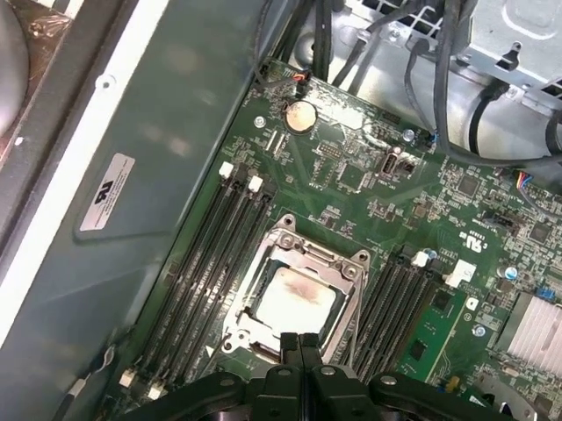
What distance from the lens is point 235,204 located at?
233mm

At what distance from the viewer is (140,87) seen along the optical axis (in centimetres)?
11.3

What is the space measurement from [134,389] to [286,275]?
130 mm

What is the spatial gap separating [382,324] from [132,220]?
16.9 cm

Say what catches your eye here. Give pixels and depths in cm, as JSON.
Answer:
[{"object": "cpu cover", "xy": [323, 253], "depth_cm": 22.8}]

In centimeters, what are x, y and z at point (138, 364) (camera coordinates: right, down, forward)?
(-9.3, 9.9, 22.9)

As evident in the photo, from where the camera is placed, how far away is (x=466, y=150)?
0.765 ft

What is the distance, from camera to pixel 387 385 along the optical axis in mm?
105

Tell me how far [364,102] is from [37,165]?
202 mm

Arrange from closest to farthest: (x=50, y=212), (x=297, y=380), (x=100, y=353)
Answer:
1. (x=50, y=212)
2. (x=297, y=380)
3. (x=100, y=353)

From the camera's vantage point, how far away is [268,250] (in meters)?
0.23

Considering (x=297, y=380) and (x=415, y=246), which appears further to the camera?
(x=415, y=246)

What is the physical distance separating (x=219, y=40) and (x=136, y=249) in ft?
0.36

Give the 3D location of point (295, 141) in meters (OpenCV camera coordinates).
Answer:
(0.011, -0.049, 0.236)

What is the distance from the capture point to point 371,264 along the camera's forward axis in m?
0.23

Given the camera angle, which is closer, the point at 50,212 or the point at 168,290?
the point at 50,212

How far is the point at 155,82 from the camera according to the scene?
0.12 meters

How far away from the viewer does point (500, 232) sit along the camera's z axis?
235mm
